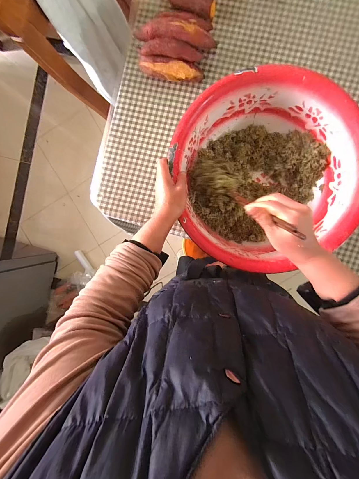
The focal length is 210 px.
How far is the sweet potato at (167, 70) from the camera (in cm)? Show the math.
Opposite edges: (138, 63), (203, 76)
True size ~ 16.0 cm
Apparent size = sqrt((203 - 138)**2 + (76 - 63)**2) = 66 px
Distance = focal length * true size / apparent size = 210 * 16.0 / 66 = 50.9 cm
